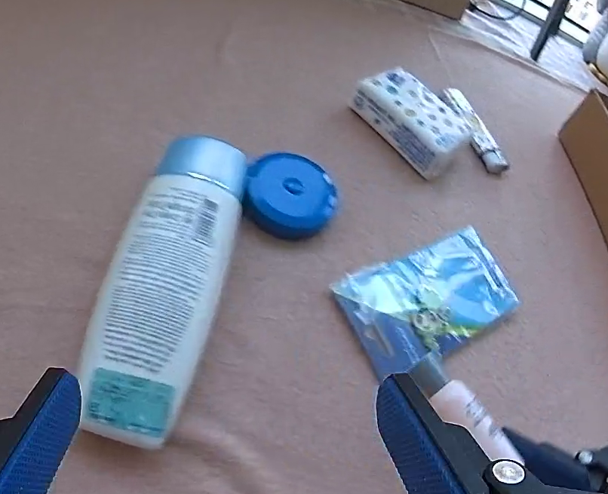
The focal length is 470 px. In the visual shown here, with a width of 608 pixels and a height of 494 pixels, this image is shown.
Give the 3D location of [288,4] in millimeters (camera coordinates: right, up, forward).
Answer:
(-7, 218, 378)

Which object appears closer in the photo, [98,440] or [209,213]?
[98,440]

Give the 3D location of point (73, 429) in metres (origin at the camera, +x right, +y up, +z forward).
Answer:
(-0.056, -0.046, 0.098)

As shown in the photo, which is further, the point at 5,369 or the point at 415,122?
the point at 415,122

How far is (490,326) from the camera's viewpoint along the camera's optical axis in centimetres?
25.0

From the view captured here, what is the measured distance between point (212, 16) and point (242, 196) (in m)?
0.197

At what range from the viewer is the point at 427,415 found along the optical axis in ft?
0.306

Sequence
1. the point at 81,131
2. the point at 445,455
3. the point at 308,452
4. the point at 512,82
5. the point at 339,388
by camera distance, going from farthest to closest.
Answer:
the point at 512,82 → the point at 81,131 → the point at 339,388 → the point at 308,452 → the point at 445,455

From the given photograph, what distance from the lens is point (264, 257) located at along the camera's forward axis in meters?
0.226

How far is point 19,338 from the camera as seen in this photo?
16.5 cm

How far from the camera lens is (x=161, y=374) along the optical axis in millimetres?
157

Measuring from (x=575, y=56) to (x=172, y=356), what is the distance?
748mm

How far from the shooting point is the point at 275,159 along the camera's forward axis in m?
0.244

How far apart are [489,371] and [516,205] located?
140 mm

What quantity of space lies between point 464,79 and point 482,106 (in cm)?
3.7

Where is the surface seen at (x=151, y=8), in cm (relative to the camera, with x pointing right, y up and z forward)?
(-11.4, 18.9, 31.6)

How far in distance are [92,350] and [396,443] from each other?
4.49 inches

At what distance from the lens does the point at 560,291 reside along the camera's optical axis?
11.31 inches

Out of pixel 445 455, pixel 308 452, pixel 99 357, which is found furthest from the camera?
pixel 308 452

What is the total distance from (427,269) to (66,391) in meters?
0.196

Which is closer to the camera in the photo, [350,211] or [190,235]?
[190,235]

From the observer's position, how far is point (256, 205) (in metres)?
0.226

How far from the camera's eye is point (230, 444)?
0.173m
